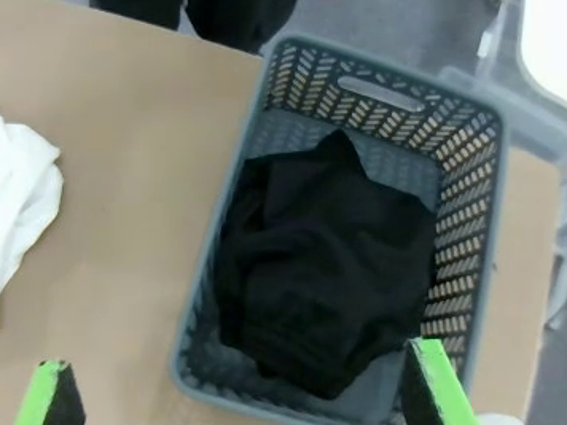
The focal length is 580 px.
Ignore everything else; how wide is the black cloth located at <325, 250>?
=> around 0.164 m
